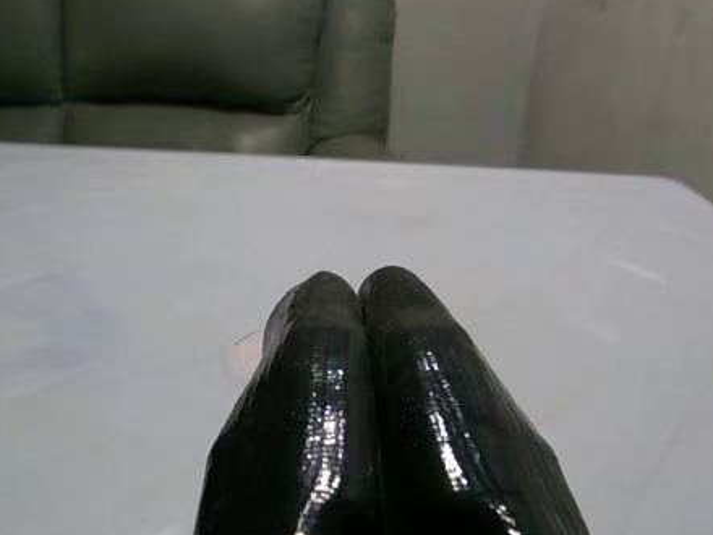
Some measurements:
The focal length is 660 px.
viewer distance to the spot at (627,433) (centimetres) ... 29.5
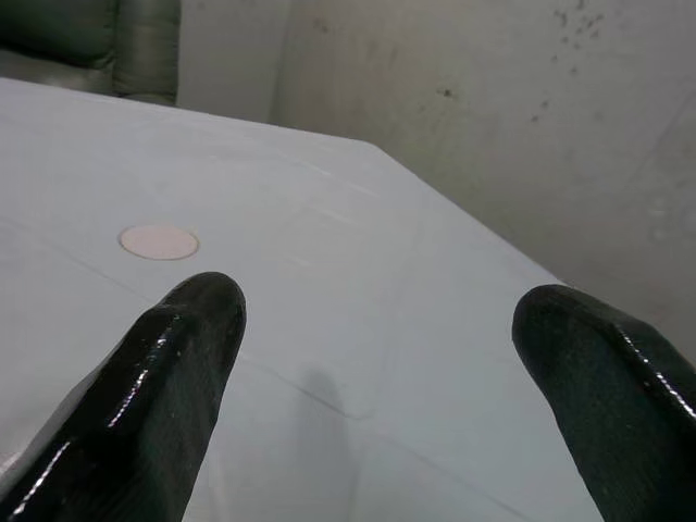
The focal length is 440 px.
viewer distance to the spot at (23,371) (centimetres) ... 16.6
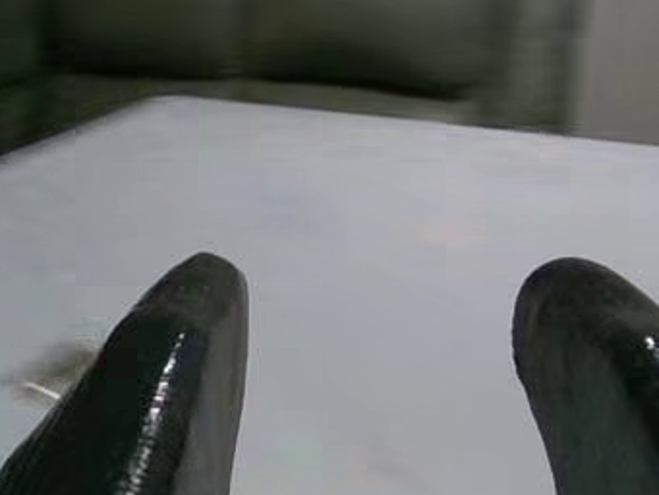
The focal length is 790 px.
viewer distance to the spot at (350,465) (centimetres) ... 29.8
